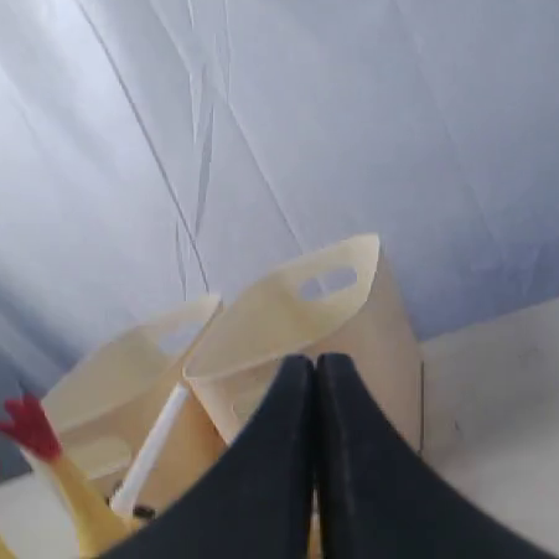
1. How far am I from the white rod, measured at the fingertips?
386 mm.
